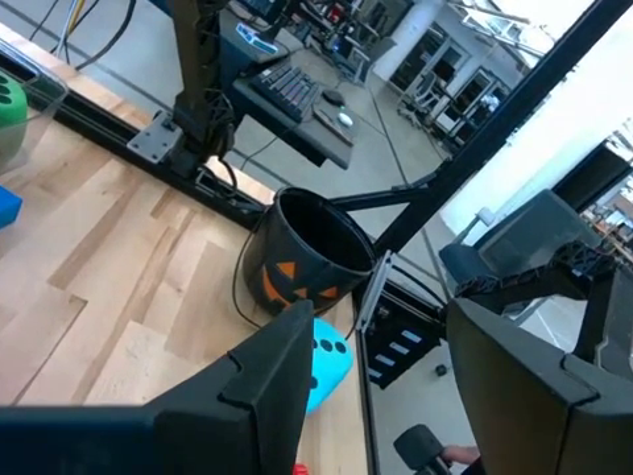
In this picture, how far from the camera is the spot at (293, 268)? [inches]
I'd estimate 21.5 in.
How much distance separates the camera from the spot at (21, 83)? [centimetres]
Approximately 52.5 cm.
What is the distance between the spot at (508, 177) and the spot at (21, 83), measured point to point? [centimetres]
Looks like 455.2 cm.
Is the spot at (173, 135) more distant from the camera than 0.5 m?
Yes.
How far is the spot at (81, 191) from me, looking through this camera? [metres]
Depth: 0.567 m.
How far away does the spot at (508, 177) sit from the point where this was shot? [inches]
Roughly 172.5 in.
